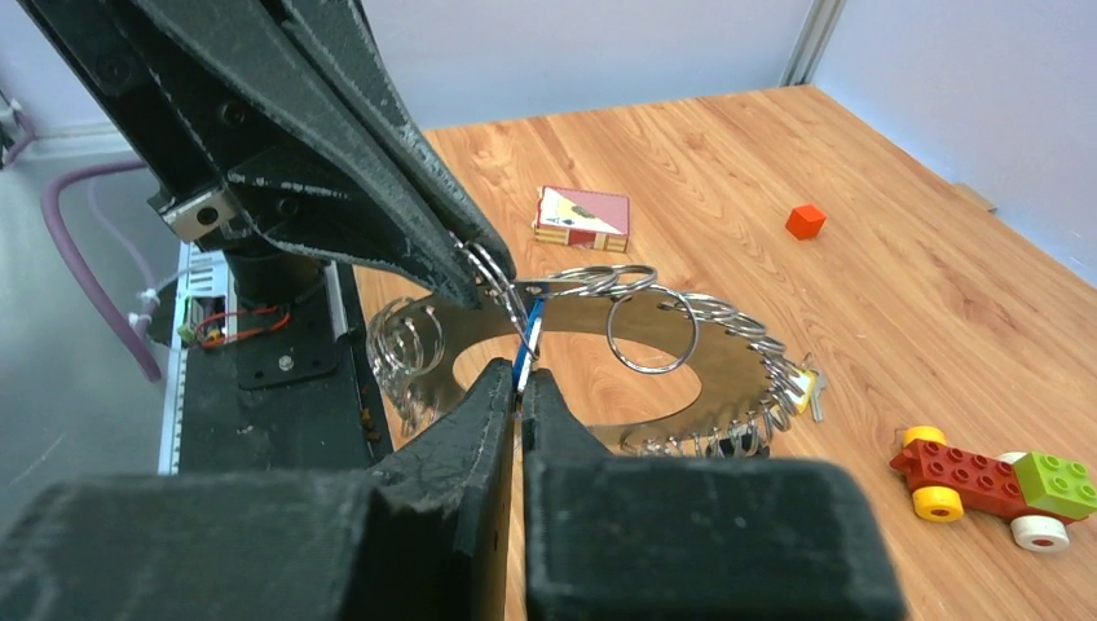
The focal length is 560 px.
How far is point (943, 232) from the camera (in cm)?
60.5
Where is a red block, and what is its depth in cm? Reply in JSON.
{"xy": [934, 465], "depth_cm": 37.4}
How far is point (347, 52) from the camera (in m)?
0.13
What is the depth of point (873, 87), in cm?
76.1
